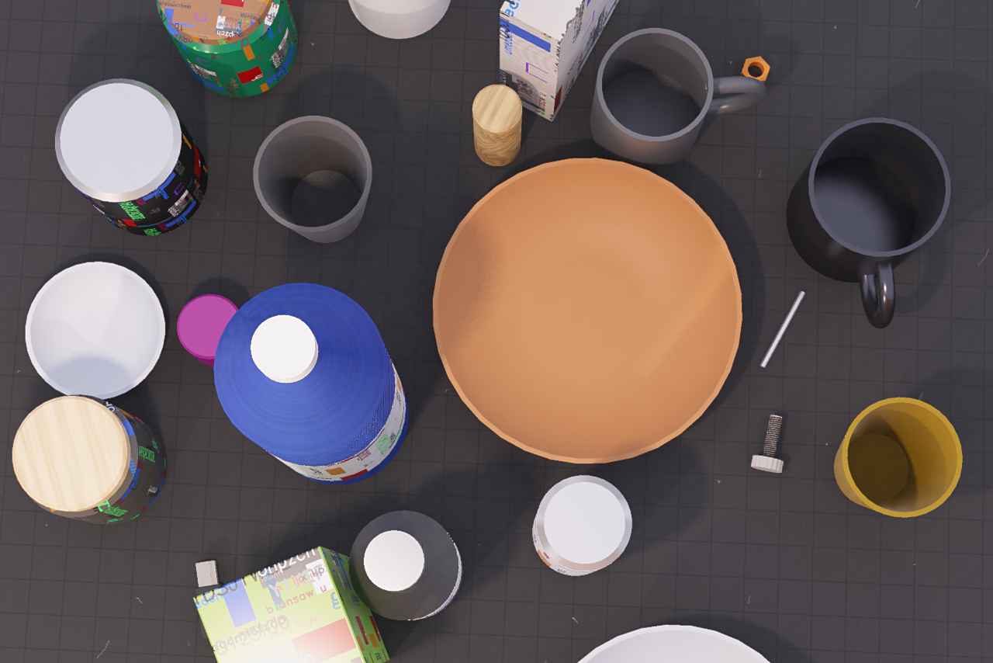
(1) Find the distance between pixel x=366, y=626 and the camera. I need it in centimetres. Roughly is fine. Spell it out.
Solution: one hundred ten centimetres
(2) Find the distance between the cup @ x=314, y=177 and the camera. I need it in centimetres. Roughly is fine. Spell it out.
Solution: one hundred twenty-two centimetres
(3) Find the distance between pixel x=327, y=227 and the camera. I need it in centimetres. Roughly is fine. Spell it out.
Solution: one hundred thirteen centimetres
(4) Find the distance between the jar @ x=88, y=460 and the camera. I need it in centimetres. Roughly is fine. Spell it out.
Solution: one hundred eight centimetres
(5) Find the distance between pixel x=970, y=230 and the camera. I need it in centimetres. Roughly is fine. Spell it out.
Solution: one hundred twenty-two centimetres
(6) Find the distance between the bottle @ x=405, y=566 and the camera. I need it in centimetres. Roughly is fine. Spell it out.
Solution: ninety-six centimetres
(7) From this vantage point, how far off is the bowl @ x=95, y=330? I need it in centimetres. Roughly is fine. Spell it out.
Solution: one hundred twenty-one centimetres
(8) Range to pixel x=864, y=285? I need it in centimetres. Roughly is fine. Spell it out.
Solution: one hundred nineteen centimetres
